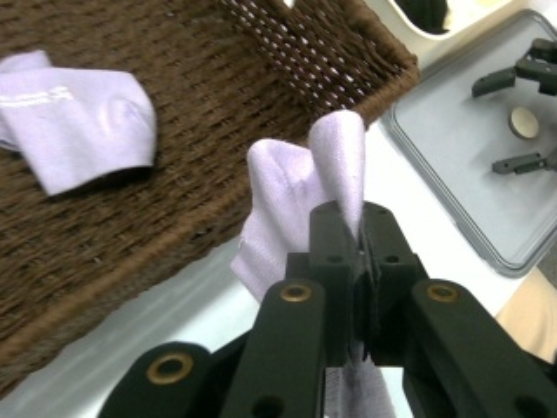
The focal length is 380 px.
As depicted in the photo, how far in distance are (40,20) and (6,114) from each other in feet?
0.287

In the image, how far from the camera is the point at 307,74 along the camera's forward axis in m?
0.275

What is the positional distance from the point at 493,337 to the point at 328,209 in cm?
6.0

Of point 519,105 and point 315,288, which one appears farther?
point 519,105

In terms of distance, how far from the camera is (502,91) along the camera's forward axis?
37.8 centimetres

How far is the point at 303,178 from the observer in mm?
140

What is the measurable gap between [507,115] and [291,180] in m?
0.336

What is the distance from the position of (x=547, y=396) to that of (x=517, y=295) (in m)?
0.401

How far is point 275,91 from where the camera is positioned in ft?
1.013

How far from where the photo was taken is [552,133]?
0.377m

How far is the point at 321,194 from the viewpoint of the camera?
0.131m

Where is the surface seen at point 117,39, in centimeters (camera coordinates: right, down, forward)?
(-11.9, -12.7, 29.3)

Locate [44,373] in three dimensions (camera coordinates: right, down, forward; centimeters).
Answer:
(-13.2, 9.3, 22.5)

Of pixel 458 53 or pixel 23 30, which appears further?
pixel 458 53

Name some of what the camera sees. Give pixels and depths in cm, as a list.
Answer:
- basket floor (204, 79): 29.9 cm
- tray (456, 164): 33.7 cm
- lavender sock (308, 183): 13.8 cm
- small round disc (523, 124): 36.6 cm

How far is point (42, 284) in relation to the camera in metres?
0.236

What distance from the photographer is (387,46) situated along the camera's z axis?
20.1cm

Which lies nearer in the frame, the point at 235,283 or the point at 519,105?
the point at 235,283
